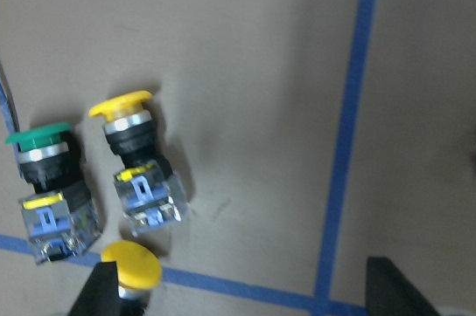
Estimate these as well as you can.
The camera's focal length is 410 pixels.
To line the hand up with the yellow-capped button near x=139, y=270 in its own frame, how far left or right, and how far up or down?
Left by 5.3 cm / down by 3.8 cm

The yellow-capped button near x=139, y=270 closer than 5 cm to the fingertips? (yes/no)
No

